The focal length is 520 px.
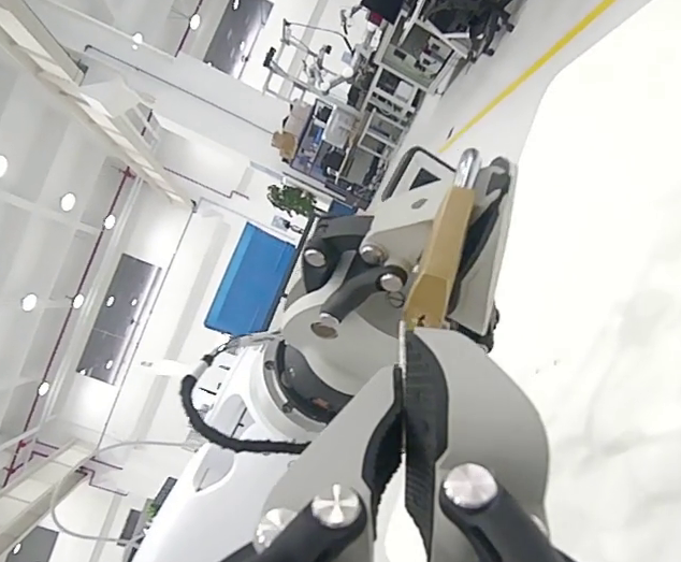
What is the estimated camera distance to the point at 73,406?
240.32 inches

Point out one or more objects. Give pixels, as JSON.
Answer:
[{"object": "key", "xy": [400, 346]}]

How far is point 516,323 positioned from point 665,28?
0.263 m

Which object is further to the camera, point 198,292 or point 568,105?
point 198,292

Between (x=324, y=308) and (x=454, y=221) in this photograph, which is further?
(x=324, y=308)

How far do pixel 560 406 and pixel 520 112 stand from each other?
306.9 cm

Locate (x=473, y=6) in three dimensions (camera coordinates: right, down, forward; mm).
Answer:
(1067, -2169, 4302)

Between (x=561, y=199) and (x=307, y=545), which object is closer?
(x=307, y=545)

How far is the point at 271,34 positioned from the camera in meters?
6.342

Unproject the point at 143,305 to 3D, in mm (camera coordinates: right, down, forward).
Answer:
(-2309, 271, 6239)

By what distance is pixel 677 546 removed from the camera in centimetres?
21.1

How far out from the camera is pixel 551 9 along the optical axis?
10.879 ft

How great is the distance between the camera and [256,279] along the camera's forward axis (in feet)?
6.732

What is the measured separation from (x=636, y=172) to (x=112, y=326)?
651.5 centimetres

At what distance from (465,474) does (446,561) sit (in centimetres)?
1.5

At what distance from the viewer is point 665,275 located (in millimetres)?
299

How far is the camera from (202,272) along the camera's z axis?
6.339 m

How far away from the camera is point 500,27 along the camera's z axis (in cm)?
443.6
